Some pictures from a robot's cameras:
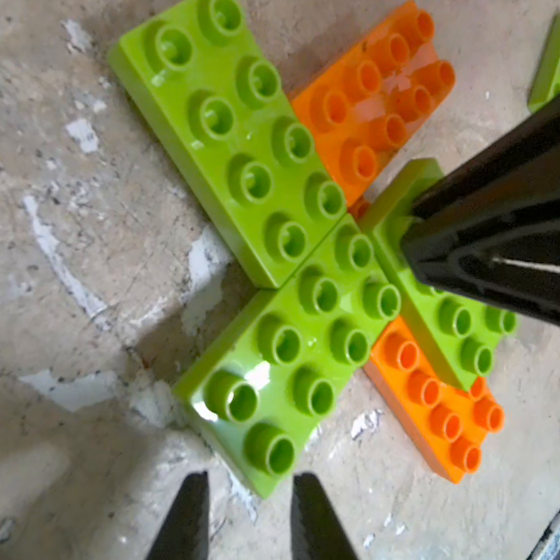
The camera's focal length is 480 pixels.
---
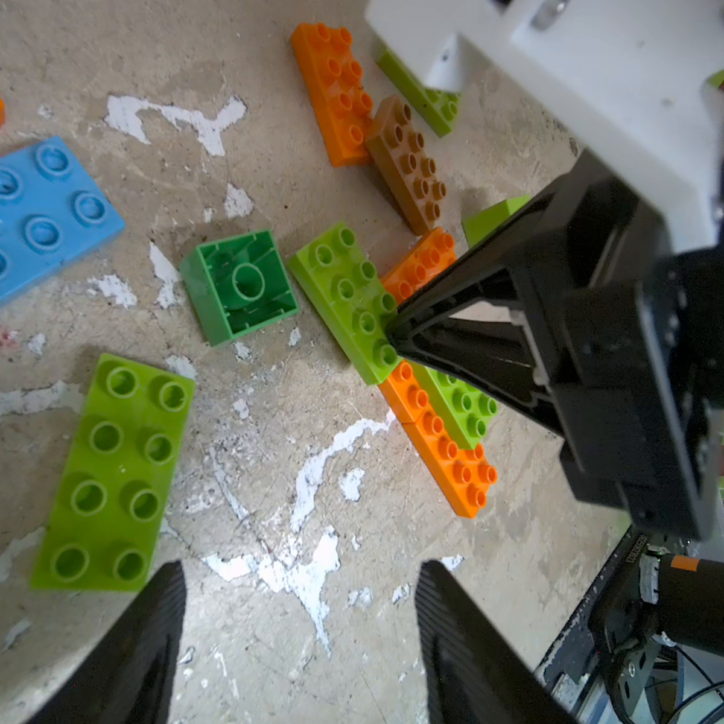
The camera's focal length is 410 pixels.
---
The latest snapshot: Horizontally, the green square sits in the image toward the left.
